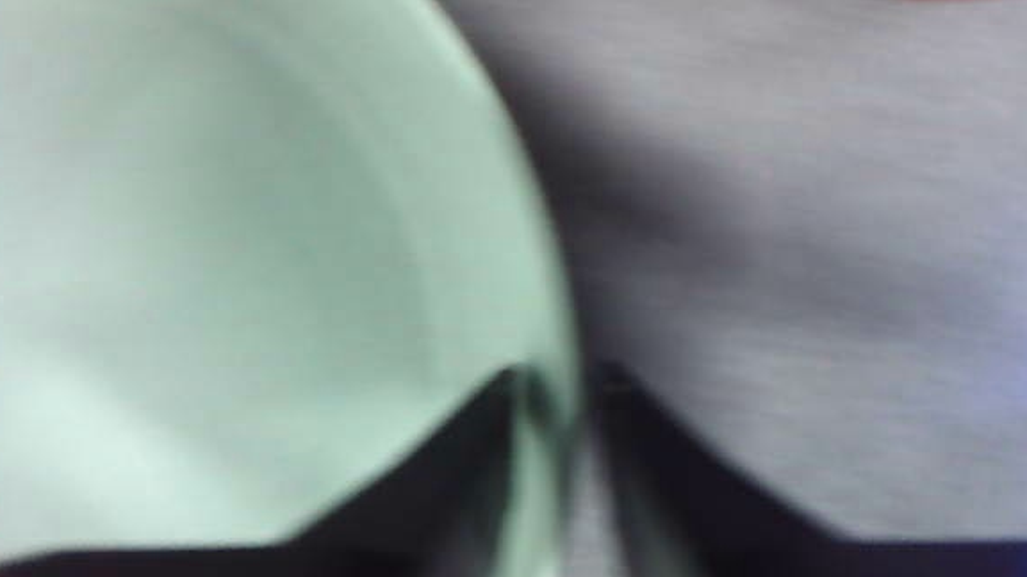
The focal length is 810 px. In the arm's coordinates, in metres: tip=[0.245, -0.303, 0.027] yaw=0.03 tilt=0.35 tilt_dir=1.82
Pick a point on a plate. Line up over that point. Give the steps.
Plate: pixel (205, 243)
Going straight down, the gripper lands at: (558, 389)
Error right in the image ~ -0.066 m
Error up in the image ~ 0.024 m
Image right, in the arm's axes = (cos(yaw), sin(yaw)) = (cos(0.03), sin(0.03)) = (1.000, 0.030)
Image up, in the arm's axes = (-sin(yaw), cos(yaw)) = (-0.030, 1.000)
Move = error right * image right + error up * image up = -0.066 * (1.000, 0.030) + 0.024 * (-0.030, 1.000) = (-0.067, 0.022) m
Goal = tip + move = (0.245, -0.303) + (-0.067, 0.022) = (0.178, -0.281) m
Distance to move = sqrt((-0.067)**2 + 0.022**2) = 0.071 m
Lined up already (within 0.02 m)? 0.071 >= 0.02, so no
